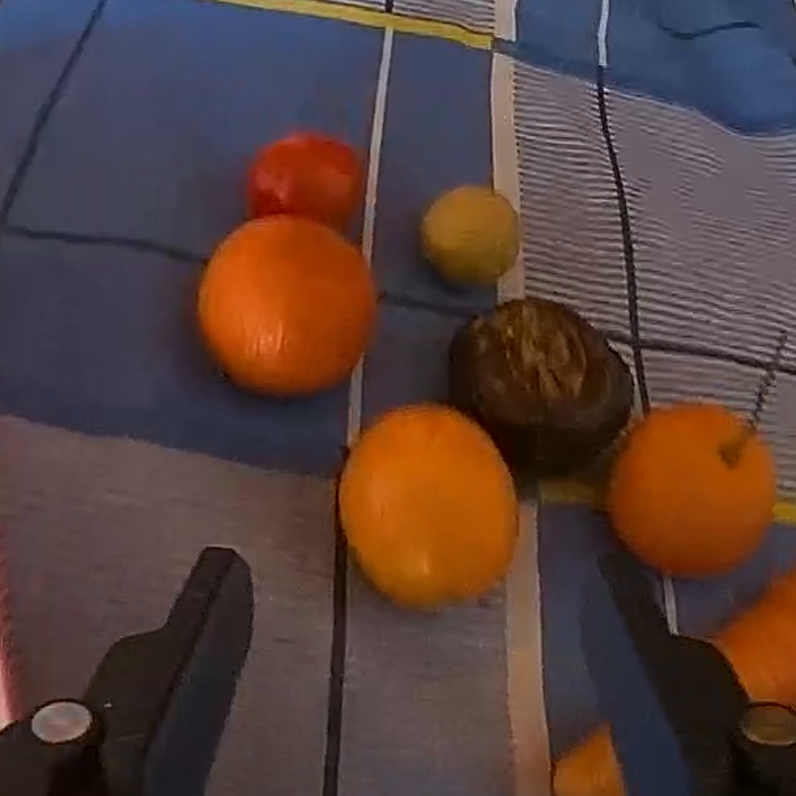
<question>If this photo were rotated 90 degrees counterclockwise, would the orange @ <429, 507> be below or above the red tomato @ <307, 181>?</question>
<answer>Above.</answer>
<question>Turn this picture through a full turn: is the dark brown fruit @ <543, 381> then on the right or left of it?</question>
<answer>Right.</answer>
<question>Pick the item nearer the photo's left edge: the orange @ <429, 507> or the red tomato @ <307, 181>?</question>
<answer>The red tomato.</answer>
